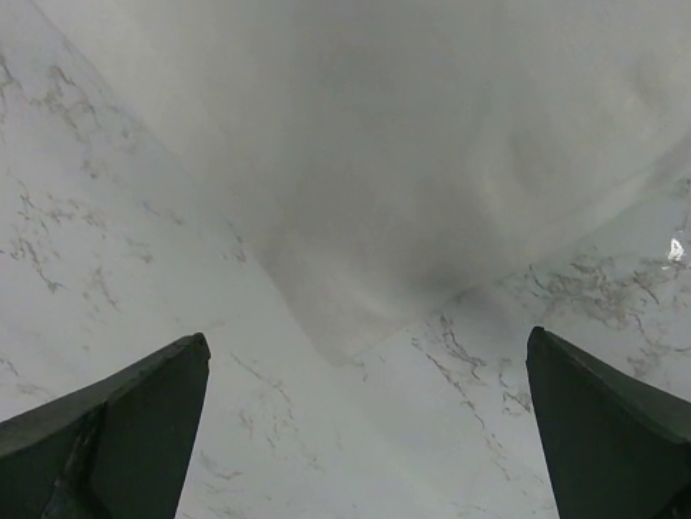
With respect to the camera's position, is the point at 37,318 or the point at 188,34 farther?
the point at 37,318

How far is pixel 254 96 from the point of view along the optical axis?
0.158 m

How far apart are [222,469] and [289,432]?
0.050 m

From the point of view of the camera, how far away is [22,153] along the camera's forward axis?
0.200 m

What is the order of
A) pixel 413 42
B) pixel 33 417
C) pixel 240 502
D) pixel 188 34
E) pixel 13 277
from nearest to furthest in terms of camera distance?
pixel 33 417, pixel 413 42, pixel 188 34, pixel 13 277, pixel 240 502

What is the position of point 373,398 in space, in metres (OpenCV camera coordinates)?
(0.010, 0.049, 0.196)

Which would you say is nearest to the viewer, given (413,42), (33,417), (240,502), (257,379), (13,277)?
(33,417)

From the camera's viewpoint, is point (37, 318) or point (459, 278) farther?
point (37, 318)

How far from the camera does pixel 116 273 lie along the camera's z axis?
21.2 cm

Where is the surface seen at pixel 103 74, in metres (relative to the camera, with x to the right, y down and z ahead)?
(-0.073, -0.056, 0.172)

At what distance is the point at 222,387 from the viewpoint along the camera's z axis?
22.2 centimetres

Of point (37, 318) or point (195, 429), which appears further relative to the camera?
point (37, 318)

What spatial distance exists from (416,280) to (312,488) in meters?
0.117

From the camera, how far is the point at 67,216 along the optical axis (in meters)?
0.207

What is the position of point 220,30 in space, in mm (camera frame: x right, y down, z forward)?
(-33, -61, 152)

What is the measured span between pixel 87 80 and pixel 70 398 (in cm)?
11.5

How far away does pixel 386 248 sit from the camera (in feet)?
0.543

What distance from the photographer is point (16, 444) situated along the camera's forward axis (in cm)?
7.7

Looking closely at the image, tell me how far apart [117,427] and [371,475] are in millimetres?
141

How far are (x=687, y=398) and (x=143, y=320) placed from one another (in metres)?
0.189

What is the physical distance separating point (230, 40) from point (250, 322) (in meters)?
0.094

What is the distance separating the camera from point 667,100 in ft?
0.398

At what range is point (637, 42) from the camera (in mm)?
118
